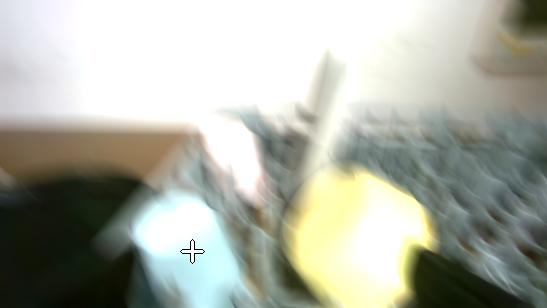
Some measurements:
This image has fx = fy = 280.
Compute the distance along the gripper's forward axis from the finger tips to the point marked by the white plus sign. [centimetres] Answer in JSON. {"answer_cm": 7.3}
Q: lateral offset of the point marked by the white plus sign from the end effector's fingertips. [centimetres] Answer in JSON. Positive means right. {"right_cm": -5.5}
